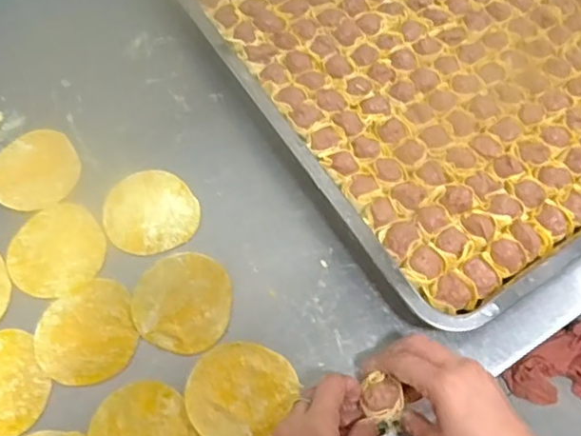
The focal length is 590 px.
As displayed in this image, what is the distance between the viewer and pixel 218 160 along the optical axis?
0.550m

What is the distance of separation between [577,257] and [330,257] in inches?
8.32

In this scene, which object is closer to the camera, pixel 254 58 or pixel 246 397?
pixel 246 397

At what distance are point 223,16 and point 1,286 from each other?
326mm

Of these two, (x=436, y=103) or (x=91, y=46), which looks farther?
(x=91, y=46)

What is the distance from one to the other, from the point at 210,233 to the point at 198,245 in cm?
1.5

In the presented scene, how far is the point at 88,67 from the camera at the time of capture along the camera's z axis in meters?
0.603

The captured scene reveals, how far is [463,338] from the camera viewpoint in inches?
18.72

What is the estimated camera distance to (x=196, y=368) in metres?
0.467

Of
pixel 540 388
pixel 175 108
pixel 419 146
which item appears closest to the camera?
pixel 419 146

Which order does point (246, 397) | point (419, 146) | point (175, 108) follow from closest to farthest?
point (246, 397) → point (419, 146) → point (175, 108)

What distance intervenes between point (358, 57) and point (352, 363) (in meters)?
0.288

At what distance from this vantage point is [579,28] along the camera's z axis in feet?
1.890

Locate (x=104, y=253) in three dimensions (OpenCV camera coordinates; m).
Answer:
(-0.161, 0.031, 0.512)

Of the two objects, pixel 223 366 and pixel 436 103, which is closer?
pixel 223 366

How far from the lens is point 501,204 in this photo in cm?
49.4

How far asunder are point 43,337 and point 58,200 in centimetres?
12.4

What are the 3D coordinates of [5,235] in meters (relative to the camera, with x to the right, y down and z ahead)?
(-0.249, 0.015, 0.517)

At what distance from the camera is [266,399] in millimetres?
456

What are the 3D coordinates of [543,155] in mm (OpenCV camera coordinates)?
(222, -55, 514)

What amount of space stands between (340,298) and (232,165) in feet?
0.529

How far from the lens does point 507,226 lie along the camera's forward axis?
48.6 cm

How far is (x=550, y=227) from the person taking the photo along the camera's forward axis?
48.5 cm
